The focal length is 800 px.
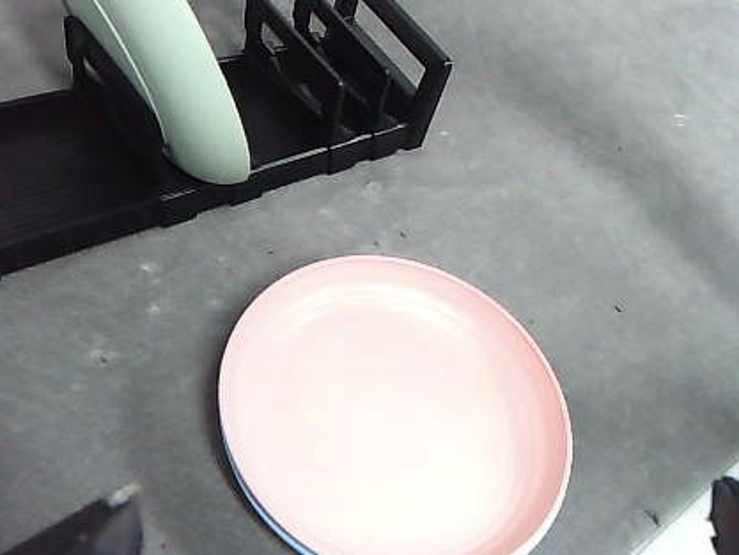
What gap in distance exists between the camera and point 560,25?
805 mm

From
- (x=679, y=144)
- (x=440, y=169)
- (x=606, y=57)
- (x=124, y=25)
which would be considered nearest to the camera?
(x=124, y=25)

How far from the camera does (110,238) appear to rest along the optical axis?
1.638 feet

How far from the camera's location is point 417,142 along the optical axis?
0.629m

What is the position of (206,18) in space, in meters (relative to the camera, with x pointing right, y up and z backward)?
(-0.128, 0.205, -0.662)

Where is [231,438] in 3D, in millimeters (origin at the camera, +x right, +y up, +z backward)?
(-69, -81, -406)

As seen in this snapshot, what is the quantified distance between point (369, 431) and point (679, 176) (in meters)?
0.410

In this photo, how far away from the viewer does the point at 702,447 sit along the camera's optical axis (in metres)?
0.517

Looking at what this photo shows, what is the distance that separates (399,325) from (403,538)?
0.136m

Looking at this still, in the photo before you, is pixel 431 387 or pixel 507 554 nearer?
pixel 507 554

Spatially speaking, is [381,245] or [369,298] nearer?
[369,298]

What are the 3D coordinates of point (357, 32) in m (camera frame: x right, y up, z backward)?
(-0.008, 0.178, -0.596)

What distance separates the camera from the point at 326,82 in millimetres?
550

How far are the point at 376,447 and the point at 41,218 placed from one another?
0.239 meters

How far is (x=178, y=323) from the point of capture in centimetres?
47.6

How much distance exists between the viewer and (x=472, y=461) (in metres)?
0.452

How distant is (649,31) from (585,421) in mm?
517

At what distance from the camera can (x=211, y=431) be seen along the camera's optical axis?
439mm

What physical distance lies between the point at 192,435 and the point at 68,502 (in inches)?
2.66

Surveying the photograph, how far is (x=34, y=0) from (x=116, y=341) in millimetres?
303

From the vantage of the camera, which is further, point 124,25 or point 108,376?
point 108,376

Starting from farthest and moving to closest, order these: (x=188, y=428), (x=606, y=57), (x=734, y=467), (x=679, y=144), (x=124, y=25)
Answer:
(x=606, y=57) → (x=679, y=144) → (x=734, y=467) → (x=188, y=428) → (x=124, y=25)

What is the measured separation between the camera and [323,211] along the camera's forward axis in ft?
1.847
